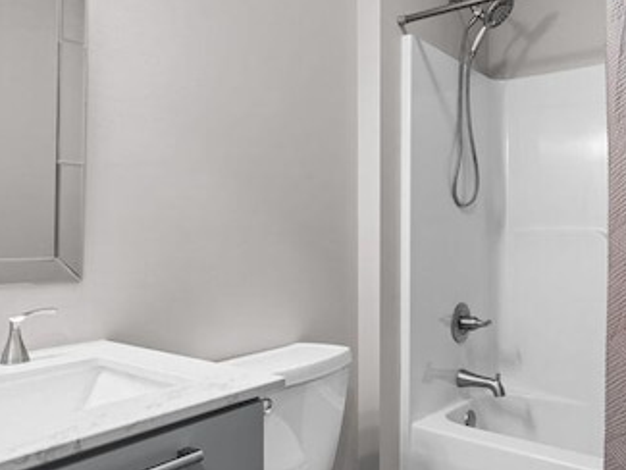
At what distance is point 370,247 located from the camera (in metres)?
2.10

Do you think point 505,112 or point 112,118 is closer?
point 112,118

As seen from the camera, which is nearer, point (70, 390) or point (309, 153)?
point (70, 390)

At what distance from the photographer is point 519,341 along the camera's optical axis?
2.60 m

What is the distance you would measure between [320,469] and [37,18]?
1296 millimetres

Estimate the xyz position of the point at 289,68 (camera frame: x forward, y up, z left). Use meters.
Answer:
(1.88, 0.52, 0.07)

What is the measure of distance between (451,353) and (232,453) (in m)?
1.54

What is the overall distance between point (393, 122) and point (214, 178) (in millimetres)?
798

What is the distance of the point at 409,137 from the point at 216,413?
146cm

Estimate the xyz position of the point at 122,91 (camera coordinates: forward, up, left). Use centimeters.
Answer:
(144, 34, 44)

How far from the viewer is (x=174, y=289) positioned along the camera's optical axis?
1537 millimetres

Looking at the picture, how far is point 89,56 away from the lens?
1.39 metres

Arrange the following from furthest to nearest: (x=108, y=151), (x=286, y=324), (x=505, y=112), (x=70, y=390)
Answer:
(x=505, y=112) > (x=286, y=324) > (x=108, y=151) > (x=70, y=390)

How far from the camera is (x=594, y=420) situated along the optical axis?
2.33 metres

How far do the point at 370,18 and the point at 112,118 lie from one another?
1.08 m

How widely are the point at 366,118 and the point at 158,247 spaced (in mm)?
955

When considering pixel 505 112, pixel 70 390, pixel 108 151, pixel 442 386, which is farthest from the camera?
pixel 505 112

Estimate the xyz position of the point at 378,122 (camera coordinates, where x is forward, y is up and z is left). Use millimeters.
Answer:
(2080, 397, -237)

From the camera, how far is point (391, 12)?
2.14m

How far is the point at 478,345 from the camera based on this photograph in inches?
99.4

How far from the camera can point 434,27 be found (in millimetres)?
2318

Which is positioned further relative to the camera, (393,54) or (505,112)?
(505,112)

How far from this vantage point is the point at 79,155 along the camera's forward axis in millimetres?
1351
